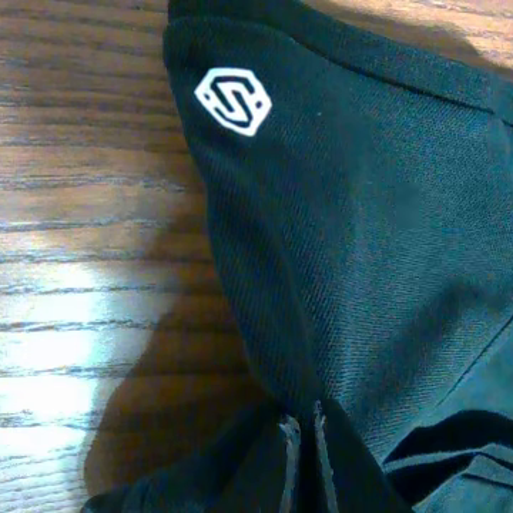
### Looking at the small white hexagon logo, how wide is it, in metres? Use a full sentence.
Width-wise, the small white hexagon logo comes in at 0.020 m.

